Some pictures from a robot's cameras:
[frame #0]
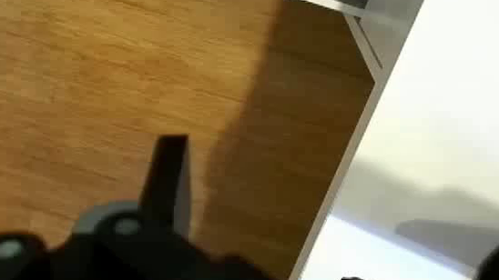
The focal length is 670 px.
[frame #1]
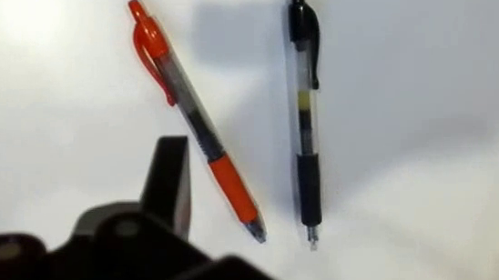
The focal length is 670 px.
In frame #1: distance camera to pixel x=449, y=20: 0.34 meters
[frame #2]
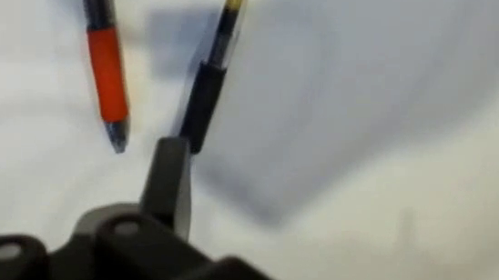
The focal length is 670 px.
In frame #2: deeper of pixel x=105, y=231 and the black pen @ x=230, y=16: The black pen @ x=230, y=16
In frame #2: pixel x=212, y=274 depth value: 0.10 meters
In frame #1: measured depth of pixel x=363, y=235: 0.37 meters
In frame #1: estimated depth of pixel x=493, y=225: 0.38 meters
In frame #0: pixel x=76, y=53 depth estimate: 1.38 meters
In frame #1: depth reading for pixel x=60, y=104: 0.32 meters
